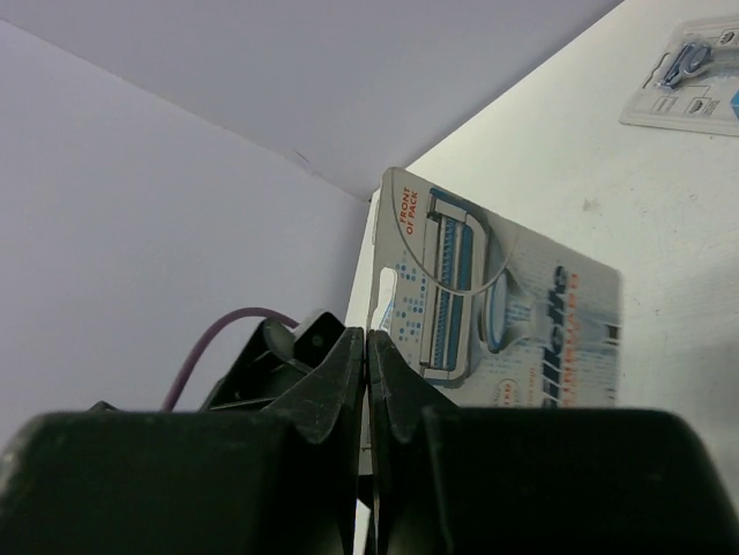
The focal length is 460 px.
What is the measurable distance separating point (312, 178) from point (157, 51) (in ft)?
1.113

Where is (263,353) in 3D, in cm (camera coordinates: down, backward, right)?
(4.1, -23.9, -5.4)

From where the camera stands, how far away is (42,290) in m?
0.625

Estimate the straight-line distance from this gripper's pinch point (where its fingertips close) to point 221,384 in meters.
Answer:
0.104

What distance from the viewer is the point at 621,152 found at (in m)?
0.425

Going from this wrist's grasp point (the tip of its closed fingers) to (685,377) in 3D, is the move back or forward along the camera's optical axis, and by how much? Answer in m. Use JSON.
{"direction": "forward", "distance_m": 0.155}

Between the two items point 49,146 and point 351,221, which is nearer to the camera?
point 49,146

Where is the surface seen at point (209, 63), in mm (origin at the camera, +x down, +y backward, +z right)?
(-331, -702, -245)

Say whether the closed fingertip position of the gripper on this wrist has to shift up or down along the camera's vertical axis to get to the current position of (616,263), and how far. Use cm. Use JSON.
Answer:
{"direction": "up", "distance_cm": 3.0}

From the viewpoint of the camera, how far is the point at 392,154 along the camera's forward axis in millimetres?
820

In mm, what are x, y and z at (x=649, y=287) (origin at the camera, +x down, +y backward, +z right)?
(9, -351, 220)

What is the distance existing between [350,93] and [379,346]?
26.00 inches

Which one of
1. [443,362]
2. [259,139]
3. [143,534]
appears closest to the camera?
[143,534]

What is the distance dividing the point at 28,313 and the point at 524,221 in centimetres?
65.4

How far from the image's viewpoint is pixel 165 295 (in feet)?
2.324

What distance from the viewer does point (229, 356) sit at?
73.7 cm

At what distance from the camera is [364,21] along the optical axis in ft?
1.949

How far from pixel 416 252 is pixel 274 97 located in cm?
67.1

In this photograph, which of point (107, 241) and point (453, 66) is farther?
point (107, 241)

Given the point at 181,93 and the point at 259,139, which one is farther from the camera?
the point at 259,139

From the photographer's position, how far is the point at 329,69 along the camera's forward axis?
676mm

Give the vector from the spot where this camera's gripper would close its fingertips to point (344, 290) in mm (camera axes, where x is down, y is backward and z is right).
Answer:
(10, -733, -40)

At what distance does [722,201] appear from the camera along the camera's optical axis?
12.92 inches

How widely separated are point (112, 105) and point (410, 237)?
30.28 inches

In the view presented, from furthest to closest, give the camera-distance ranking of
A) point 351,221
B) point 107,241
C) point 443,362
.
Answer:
1. point 351,221
2. point 107,241
3. point 443,362

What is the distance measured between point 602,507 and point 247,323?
77.1cm

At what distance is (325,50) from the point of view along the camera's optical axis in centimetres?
64.6
